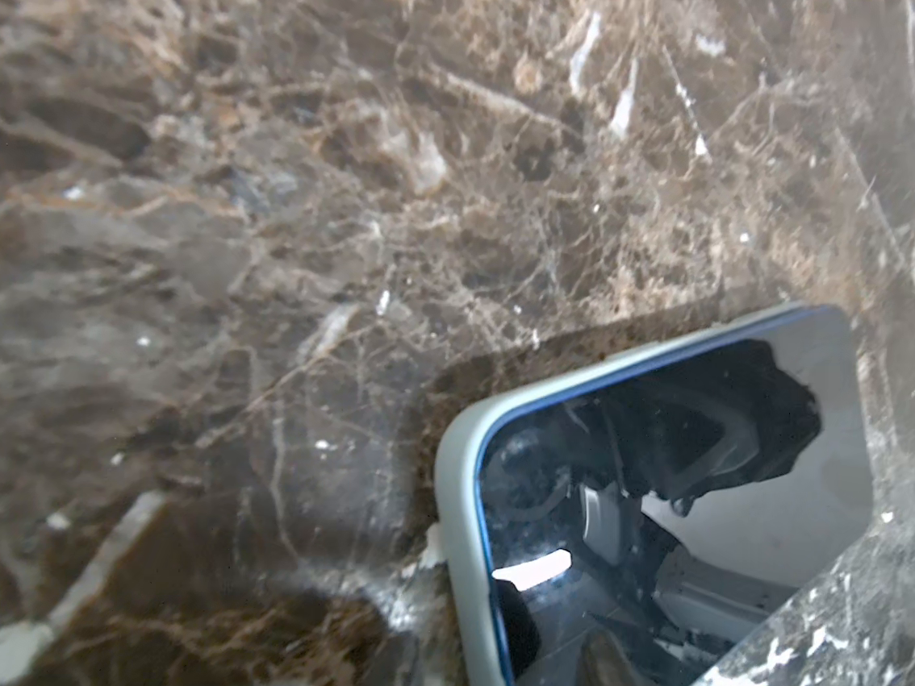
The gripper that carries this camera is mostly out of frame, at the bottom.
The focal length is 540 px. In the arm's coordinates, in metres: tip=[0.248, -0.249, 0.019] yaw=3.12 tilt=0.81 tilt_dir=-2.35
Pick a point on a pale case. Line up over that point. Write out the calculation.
Pale case: pixel (458, 543)
Spot straight below the gripper: (485, 664)
Offset right in the picture ≈ -0.004 m
Offset up in the picture ≈ 0.020 m
Picture right, in the arm's axes = (cos(yaw), sin(yaw)) = (cos(3.12), sin(3.12)) = (-1.000, 0.022)
Picture up, in the arm's axes = (-sin(yaw), cos(yaw)) = (-0.022, -1.000)
Move = offset right × picture right + offset up × picture up = -0.004 × (-1.000, 0.022) + 0.020 × (-0.022, -1.000) = (0.004, -0.020) m
Target = tip + move = (0.248, -0.249) + (0.004, -0.020) = (0.252, -0.269) m
Distance to move = √(0.004² + (-0.020)²) = 0.02040 m
Lined up already (within 0.02 m)? 0.02040 ≥ 0.02, so no
